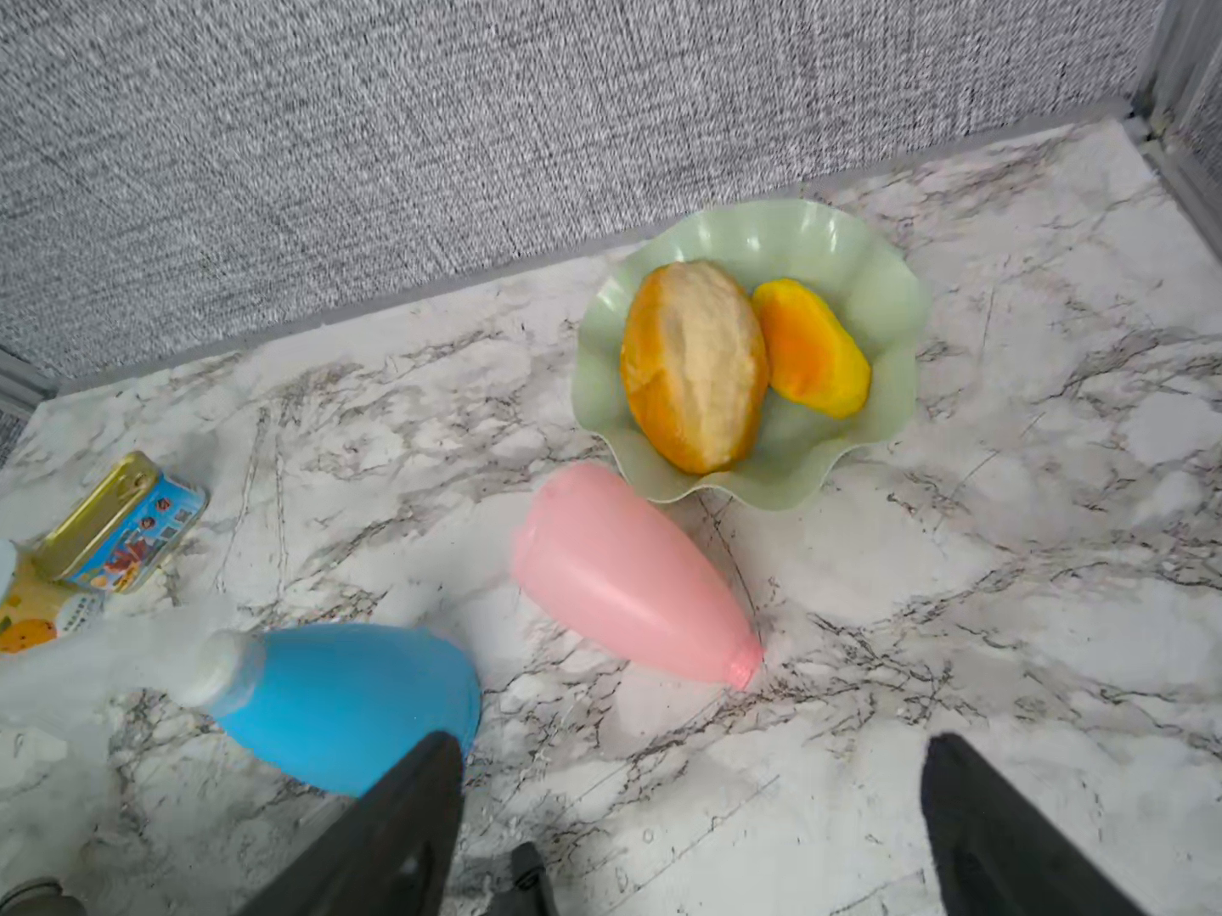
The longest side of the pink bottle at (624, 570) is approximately 14.7 cm.
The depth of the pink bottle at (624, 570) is 29.8 cm.
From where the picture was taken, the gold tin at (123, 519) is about 45.1 cm away.
